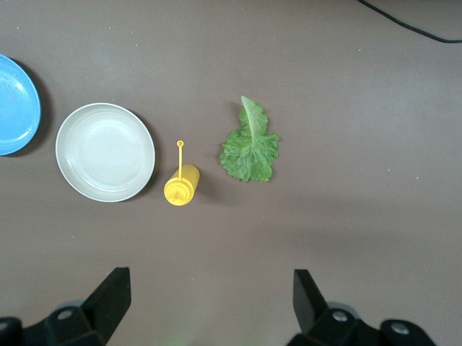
Reading the picture like a line of English text, which of the leaf or the yellow squeeze bottle @ (180,187) would you reach first?
The yellow squeeze bottle
Dragging the mouse pointer from the leaf to the yellow squeeze bottle @ (180,187) in this image, which way would it move, left or right?
Left
